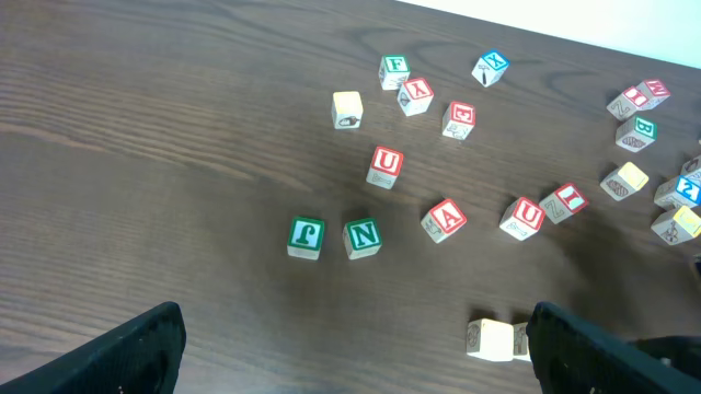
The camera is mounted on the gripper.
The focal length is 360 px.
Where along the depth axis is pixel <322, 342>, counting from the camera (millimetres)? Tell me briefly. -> In camera coordinates, pixel <322, 342> has a depth of 318 millimetres.
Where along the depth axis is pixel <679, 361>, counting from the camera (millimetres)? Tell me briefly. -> In camera coordinates, pixel <679, 361> has a depth of 227 millimetres.
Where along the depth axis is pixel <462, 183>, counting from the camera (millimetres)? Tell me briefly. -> In camera coordinates, pixel <462, 183> has a depth of 412 millimetres.
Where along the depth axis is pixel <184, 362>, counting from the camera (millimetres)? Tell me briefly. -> In camera coordinates, pixel <184, 362> has a depth of 297 millimetres.
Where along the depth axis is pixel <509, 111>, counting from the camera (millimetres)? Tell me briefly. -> In camera coordinates, pixel <509, 111> has a depth of 472 millimetres.
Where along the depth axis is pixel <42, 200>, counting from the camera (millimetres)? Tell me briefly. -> In camera coordinates, pixel <42, 200> has a depth of 339 millimetres.
